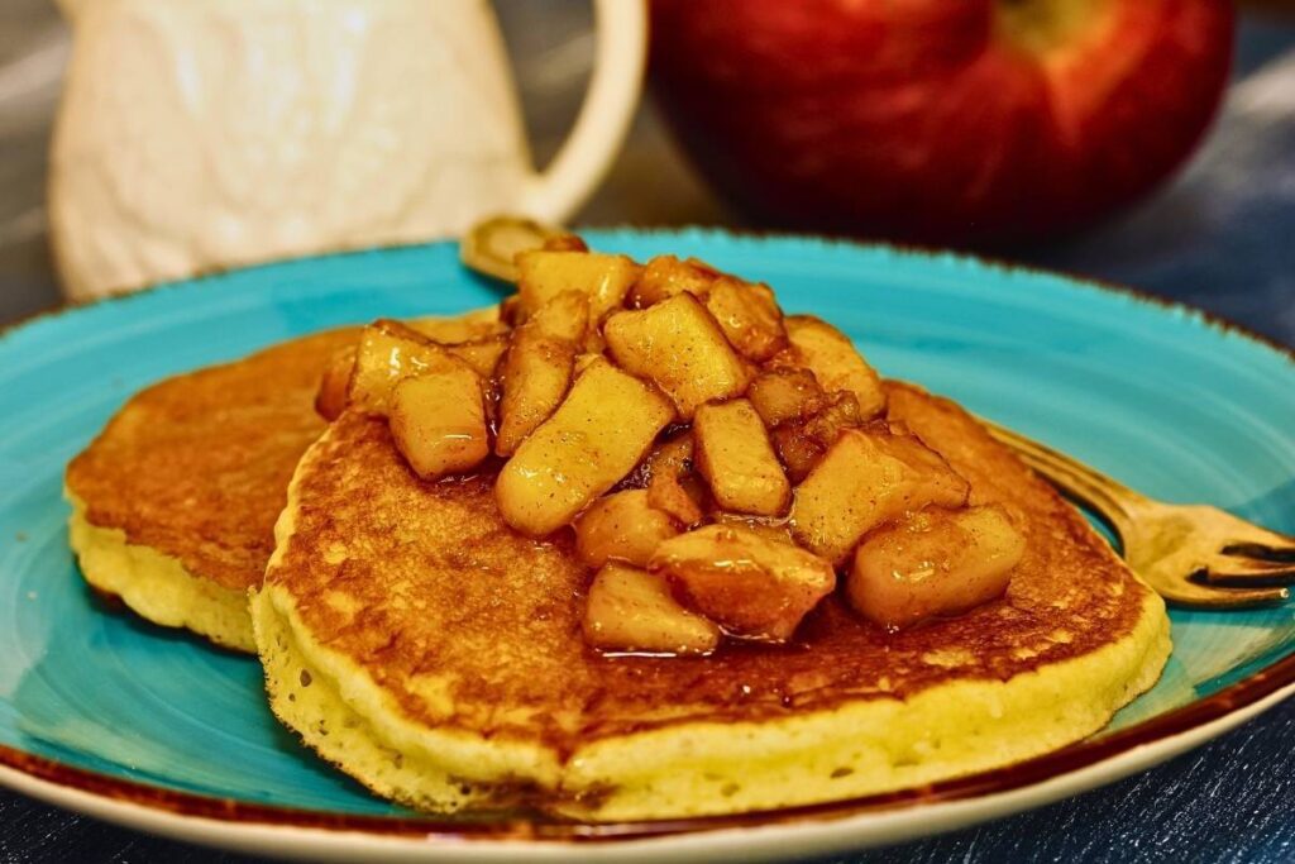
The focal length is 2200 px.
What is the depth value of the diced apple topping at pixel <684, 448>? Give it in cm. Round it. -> 29 centimetres
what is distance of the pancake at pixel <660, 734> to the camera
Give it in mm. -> 250 millimetres
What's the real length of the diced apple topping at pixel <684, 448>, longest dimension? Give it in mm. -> 89 millimetres
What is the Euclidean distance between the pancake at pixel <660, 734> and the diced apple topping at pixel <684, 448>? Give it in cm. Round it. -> 5 centimetres
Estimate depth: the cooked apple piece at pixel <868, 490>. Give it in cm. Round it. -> 28 centimetres
